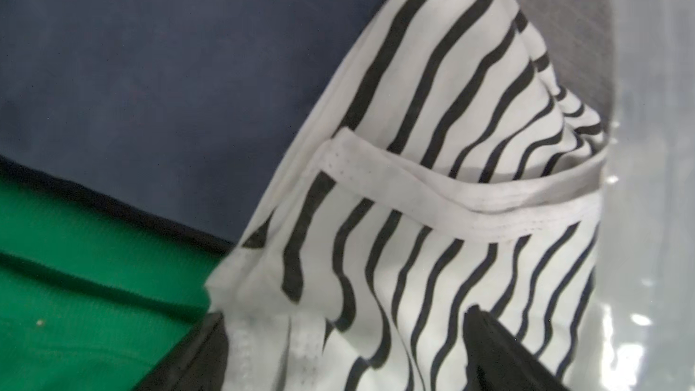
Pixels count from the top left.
Measured only along the gripper's pointing direction, how far away from the fingertips is the green cloth at pixel (39, 301)?
9 mm
What is the striped garment at pixel (428, 209)'s position relative to the fingertips, in the tool frame?
39 mm right, then 10 mm up, then 47 mm forward
lateral offset of the green cloth at pixel (39, 301) from the gripper fingers?
96 mm left
In the wrist cam, what up/down offset separates the end effector's pointing axis from the green cloth at pixel (39, 301)?
3 mm up
